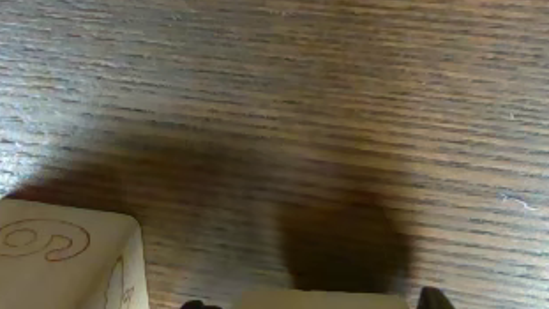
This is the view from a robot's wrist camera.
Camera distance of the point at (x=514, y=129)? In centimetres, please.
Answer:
8.7 cm
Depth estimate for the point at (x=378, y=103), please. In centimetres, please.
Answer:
9.0 cm
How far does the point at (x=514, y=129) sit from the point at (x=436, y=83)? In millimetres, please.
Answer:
14 mm
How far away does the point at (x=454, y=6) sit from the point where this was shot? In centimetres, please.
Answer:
8.0 cm
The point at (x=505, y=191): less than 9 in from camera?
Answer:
yes
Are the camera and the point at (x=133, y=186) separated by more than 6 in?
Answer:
no
